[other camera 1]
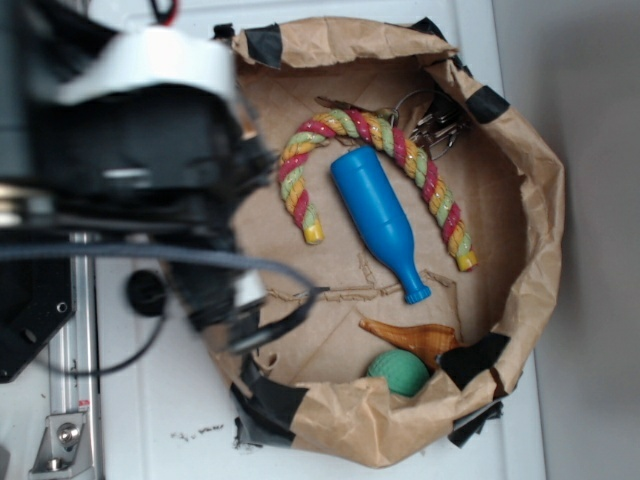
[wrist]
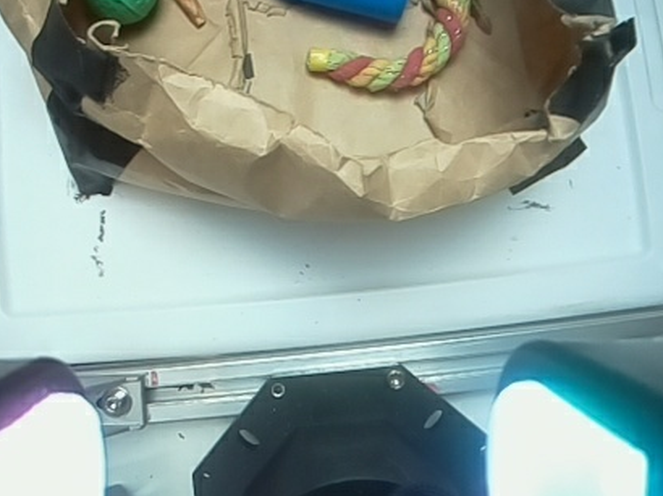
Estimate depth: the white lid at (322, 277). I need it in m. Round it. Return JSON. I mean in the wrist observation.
{"answer_m": 0.30}

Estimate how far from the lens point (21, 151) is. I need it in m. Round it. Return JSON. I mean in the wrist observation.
{"answer_m": 0.28}

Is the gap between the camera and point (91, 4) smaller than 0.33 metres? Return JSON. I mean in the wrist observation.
{"answer": true}

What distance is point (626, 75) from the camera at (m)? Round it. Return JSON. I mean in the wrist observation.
{"answer_m": 0.31}

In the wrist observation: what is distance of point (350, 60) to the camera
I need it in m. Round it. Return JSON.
{"answer_m": 0.29}

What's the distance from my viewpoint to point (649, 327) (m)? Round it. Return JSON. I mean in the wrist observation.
{"answer_m": 0.31}

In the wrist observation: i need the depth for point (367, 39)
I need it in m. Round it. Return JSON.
{"answer_m": 0.30}

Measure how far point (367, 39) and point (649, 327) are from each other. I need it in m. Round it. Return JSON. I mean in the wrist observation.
{"answer_m": 0.23}

